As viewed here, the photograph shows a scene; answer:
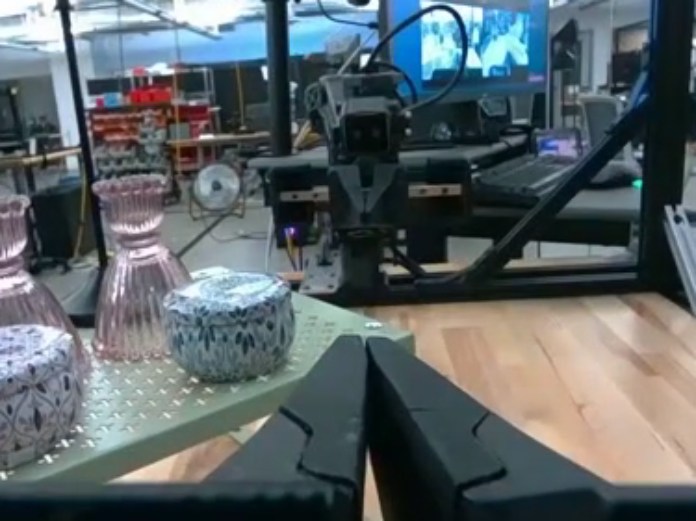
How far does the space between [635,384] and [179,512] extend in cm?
44.0

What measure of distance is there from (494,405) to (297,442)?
37.0 centimetres

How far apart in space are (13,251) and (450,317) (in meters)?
0.369

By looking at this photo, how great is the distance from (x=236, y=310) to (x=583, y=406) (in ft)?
0.838

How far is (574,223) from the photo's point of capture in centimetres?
76.0

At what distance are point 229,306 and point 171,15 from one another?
4298 mm

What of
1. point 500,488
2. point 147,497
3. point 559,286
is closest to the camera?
point 147,497

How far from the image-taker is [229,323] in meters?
0.261

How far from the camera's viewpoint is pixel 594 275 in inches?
23.45

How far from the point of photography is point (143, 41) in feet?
13.329

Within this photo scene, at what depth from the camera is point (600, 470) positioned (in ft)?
1.138

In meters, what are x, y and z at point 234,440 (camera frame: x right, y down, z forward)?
(-0.076, 0.120, 0.398)

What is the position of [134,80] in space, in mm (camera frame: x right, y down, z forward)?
(-1445, -1215, 3951)

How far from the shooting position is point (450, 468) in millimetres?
63

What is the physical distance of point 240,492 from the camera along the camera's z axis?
3.6cm

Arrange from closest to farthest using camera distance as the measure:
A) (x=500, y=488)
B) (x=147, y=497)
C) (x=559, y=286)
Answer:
(x=147, y=497), (x=500, y=488), (x=559, y=286)

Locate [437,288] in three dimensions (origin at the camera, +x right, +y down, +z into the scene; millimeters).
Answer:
(83, 26, 580)

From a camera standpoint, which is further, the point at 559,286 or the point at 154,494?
the point at 559,286

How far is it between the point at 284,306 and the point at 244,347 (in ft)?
0.091

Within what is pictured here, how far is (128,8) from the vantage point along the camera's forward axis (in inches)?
156.97

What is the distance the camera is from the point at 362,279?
0.576m

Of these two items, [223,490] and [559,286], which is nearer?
[223,490]
